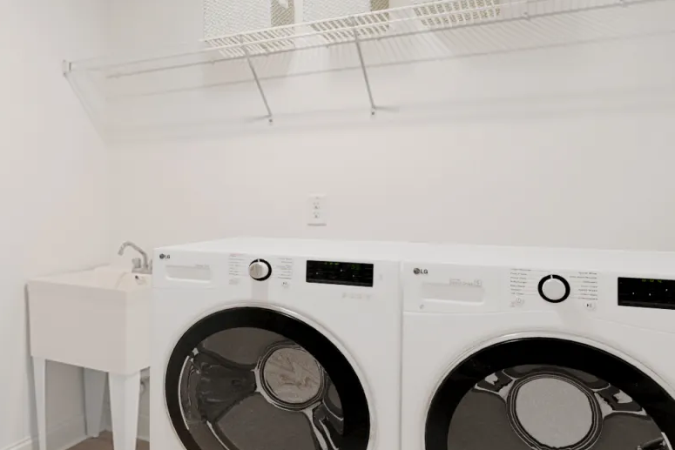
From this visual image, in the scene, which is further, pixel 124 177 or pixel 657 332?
pixel 124 177

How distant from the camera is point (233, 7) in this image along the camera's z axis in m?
2.01

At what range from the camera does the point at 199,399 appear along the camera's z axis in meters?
1.68

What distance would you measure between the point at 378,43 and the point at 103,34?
4.15 feet

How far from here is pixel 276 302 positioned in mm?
1600

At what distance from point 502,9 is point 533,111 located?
34 centimetres

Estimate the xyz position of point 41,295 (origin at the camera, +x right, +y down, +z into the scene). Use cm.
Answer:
(-109, 26, 209)

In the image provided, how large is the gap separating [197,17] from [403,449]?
71.0 inches

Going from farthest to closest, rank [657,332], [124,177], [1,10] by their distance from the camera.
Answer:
[124,177] > [1,10] > [657,332]

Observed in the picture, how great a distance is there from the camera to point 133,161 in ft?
8.33

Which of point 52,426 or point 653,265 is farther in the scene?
point 52,426

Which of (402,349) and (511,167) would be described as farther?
(511,167)

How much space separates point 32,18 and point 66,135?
468 millimetres

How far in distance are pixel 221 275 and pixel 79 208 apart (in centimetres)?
111

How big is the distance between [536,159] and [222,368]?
3.79 ft

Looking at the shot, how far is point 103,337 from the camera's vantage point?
197cm

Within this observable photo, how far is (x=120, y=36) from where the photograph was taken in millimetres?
2566

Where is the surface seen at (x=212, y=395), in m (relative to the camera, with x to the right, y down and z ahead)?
(-0.36, 0.47, 1.67)

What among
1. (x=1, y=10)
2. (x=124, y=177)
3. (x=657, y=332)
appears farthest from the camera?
(x=124, y=177)

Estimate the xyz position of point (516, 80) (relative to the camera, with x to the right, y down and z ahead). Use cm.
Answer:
(54, -46, 203)

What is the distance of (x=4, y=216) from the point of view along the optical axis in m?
2.03

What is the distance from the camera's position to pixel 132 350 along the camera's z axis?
1971 millimetres

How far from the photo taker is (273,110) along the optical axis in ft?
7.56
